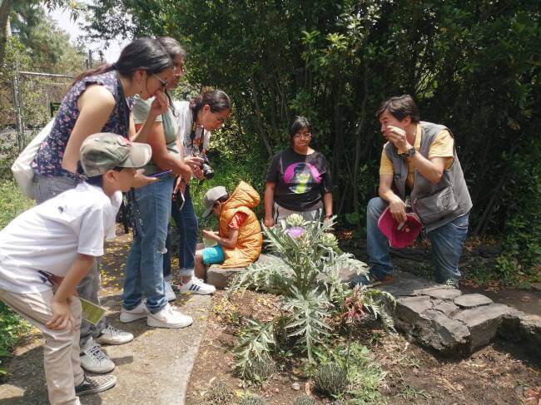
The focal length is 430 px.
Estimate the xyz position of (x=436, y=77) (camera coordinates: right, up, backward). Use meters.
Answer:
(1.67, 1.25, -4.32)

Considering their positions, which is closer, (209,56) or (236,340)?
(236,340)

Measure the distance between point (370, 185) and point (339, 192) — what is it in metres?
0.42

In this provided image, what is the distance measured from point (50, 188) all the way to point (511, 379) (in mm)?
2959

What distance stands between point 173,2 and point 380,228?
3.68 metres

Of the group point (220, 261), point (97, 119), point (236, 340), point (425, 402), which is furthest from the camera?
point (220, 261)

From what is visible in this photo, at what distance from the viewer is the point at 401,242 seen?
3398 millimetres

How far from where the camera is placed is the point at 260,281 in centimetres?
310

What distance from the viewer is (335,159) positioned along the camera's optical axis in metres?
4.64

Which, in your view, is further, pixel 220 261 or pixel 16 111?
pixel 16 111

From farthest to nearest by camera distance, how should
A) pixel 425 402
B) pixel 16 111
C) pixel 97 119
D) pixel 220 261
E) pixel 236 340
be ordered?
1. pixel 16 111
2. pixel 220 261
3. pixel 236 340
4. pixel 425 402
5. pixel 97 119

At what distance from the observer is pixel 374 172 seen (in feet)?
15.4

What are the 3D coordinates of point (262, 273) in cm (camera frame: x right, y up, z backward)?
(-6, -51, -312)

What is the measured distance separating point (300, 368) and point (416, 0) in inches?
122

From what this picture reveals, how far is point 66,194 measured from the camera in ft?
6.45

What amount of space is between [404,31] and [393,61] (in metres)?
0.30

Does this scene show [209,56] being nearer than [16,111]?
Yes

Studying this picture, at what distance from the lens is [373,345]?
3029 millimetres

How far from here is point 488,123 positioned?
4219mm

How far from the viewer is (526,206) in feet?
14.5

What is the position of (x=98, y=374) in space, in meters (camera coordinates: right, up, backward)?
(-0.97, -0.97, -2.42)

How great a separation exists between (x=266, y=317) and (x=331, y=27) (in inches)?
111

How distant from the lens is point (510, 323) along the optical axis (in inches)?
120
